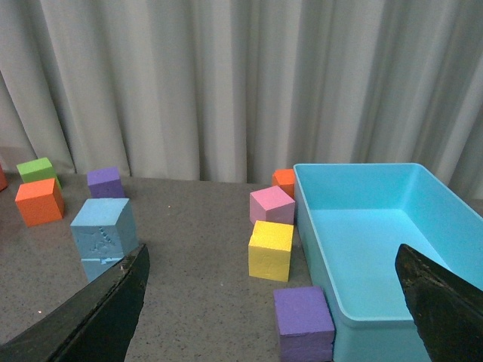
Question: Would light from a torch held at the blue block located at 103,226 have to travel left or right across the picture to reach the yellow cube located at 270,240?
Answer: Right.

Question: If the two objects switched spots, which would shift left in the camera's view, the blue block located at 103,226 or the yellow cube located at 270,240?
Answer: The yellow cube.

